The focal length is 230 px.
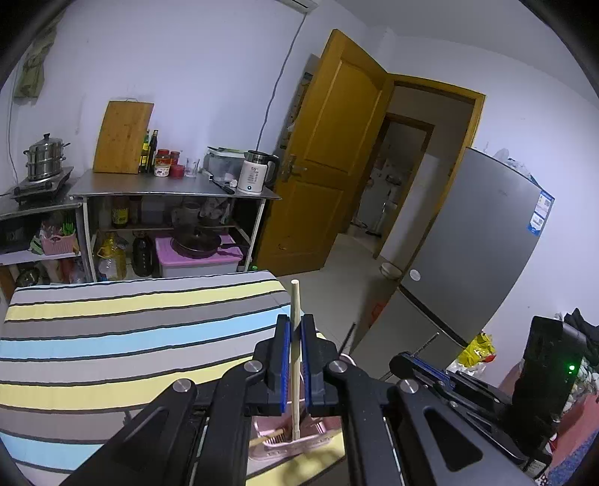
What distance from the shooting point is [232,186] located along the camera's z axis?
122.1 cm

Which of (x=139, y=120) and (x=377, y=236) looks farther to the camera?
(x=377, y=236)

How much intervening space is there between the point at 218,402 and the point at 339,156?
175.1cm

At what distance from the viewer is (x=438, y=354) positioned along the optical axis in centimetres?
90.1

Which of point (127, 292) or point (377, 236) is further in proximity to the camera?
point (377, 236)

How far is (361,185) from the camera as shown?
317.8cm

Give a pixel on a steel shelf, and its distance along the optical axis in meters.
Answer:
(169,186), 1.000 meters

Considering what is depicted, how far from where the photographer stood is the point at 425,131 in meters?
2.199

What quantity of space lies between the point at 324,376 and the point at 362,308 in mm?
1957

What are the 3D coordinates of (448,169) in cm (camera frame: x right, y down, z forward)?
(176.5, -107.1, 209.6)

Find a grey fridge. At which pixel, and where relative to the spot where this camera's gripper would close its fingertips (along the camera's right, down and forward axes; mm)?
[480,242], offset (779, -114, 615)

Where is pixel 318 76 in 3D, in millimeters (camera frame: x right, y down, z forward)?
(135, -1132, 1062)

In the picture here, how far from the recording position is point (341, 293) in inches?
79.88

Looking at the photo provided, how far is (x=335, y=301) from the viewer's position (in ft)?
6.178

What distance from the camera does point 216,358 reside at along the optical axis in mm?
377

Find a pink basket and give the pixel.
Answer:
(311, 441)

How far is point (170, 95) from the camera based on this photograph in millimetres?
955

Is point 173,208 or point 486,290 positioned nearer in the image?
point 486,290

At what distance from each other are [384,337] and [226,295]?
96.1cm

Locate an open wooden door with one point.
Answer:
(330, 157)

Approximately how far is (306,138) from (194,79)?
33.05 inches

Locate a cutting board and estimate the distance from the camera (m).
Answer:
(122,138), 0.886 m

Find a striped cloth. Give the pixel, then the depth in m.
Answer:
(112, 336), 0.312 m
